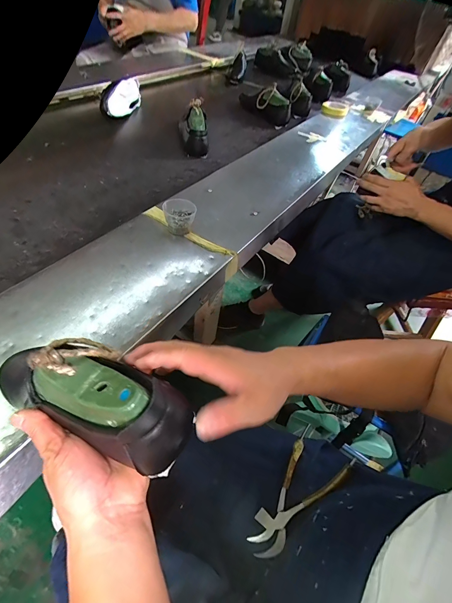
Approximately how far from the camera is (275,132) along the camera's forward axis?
1.085 meters

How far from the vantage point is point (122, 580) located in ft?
0.711

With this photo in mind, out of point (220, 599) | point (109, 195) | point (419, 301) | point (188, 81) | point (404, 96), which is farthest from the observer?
point (404, 96)

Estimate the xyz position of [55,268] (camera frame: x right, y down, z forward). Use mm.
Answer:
(-288, -55, 496)

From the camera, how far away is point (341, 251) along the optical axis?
0.928 m

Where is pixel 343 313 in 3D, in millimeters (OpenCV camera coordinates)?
(282, 28, 703)

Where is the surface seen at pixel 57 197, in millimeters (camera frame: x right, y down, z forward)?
(-402, -248, 700)

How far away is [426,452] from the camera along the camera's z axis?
0.562 meters

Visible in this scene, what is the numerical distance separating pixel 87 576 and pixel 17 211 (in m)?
0.693

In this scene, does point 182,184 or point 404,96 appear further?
point 404,96

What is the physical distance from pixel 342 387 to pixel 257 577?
310 mm

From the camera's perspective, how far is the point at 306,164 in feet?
2.814

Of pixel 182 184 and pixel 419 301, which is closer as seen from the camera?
pixel 182 184

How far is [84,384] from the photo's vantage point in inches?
9.24

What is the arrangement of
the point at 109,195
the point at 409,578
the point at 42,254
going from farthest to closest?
the point at 109,195
the point at 42,254
the point at 409,578

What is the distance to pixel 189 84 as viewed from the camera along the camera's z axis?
1396mm

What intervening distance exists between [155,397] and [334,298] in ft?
3.094

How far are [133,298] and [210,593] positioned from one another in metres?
0.422

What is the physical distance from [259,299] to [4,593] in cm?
116.0

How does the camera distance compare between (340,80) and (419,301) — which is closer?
(419,301)

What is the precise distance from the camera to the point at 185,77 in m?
1.386

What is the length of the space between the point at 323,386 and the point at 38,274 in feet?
1.522

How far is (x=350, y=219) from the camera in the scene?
93.9cm
